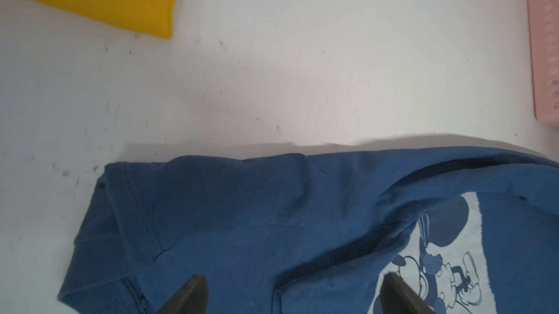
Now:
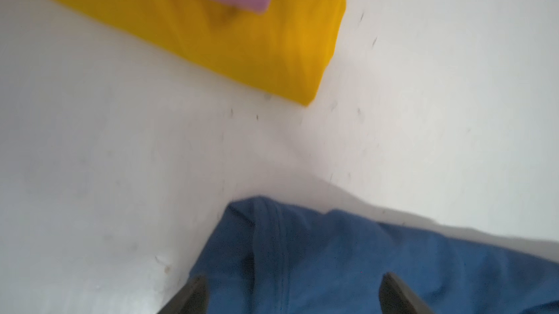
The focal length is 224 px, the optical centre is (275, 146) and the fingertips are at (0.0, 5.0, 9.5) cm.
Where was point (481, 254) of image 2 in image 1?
[337, 160]
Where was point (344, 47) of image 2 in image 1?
out of view
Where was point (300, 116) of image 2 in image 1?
[169, 49]
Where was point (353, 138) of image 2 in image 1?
[220, 63]
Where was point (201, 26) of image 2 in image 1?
out of view
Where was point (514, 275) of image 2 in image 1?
[363, 167]
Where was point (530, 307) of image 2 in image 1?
[388, 188]
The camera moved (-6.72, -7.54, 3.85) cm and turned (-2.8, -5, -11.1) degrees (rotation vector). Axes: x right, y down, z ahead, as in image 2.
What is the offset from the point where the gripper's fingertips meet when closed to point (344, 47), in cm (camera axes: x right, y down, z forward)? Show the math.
In image 1: out of view, so can't triangulate
Estimated depth ~ 14.6 cm
Right of the camera ~ 4.5 cm
Down from the camera ~ -6.1 cm
Offset = (right, down, depth) - fingertips = (4.5, -6.1, 14.6) - (0.0, 5.0, 9.5) = (4.5, -11.1, 5.1) cm
Would closing now pinch that exact spot? no
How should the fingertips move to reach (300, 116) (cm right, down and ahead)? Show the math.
In image 1: (169, 49)
Lens distortion: small
Corrected for the turn = (169, 49) rotated by (2.8, 5, 11.1) degrees = (211, 22)
Parallax in y = 22 - 116 = -94 px
Pixels from centre = 22 - 146 = -124 px
Depth = (focal length * move down - pixels from centre * move ahead) / parallax = (224 * (-7.54) - (-124) * 3.85) / (-94) = (-1688.96 - (-477.4)) / (-94) = -1211.56 / (-94) = 12.9 cm
Right of the camera = (x - centre x) * depth / focal length = (300 - 275) * 12.9 / 224 = 1.4 cm
Down from the camera = (y - centre y) * depth / focal length = (116 - 146) * 12.9 / 224 = -1.7 cm
Offset = (right, down, depth) - fingertips = (1.4, -1.7, 12.9) - (0.0, 5.0, 9.5) = (1.4, -6.7, 3.4) cm
Would closing now pinch that exact spot? no
